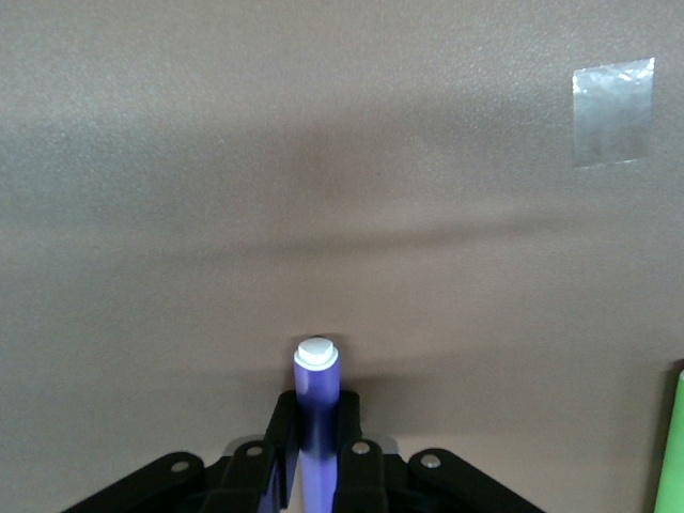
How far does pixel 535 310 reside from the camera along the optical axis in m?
0.14

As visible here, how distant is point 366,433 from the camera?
160 mm

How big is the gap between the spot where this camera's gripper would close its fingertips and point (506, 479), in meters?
0.08

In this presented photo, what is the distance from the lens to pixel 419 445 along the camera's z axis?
0.16 metres

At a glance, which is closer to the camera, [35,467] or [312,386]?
[312,386]

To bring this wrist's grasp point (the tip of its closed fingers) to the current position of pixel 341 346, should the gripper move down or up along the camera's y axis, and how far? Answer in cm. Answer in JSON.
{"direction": "up", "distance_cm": 3.2}

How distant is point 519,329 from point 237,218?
0.10m

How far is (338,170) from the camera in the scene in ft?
0.43

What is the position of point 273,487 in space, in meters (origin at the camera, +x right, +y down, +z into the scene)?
(-0.020, 0.062, 0.113)

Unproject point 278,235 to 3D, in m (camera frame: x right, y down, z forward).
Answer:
(-0.022, -0.008, 0.136)

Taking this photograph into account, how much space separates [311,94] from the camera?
12.4 centimetres

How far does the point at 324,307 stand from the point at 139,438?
91 mm

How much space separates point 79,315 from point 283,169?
0.09m

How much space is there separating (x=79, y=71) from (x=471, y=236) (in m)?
0.13

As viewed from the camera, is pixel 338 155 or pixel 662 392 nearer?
pixel 338 155

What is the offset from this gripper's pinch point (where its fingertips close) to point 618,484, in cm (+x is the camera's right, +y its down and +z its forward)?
(12.2, 3.0, 0.4)

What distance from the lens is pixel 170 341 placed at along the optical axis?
14.7cm

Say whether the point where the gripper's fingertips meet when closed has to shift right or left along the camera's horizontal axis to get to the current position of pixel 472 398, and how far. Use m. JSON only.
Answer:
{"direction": "right", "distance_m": 0.058}

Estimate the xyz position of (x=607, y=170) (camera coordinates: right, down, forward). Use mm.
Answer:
(84, -29, 131)

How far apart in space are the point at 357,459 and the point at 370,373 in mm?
42

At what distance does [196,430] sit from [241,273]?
6.8cm

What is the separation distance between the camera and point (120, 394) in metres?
0.15

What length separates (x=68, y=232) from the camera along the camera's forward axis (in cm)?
13.5

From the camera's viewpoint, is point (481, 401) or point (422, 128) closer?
point (422, 128)

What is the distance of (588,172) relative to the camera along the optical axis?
5.17 inches
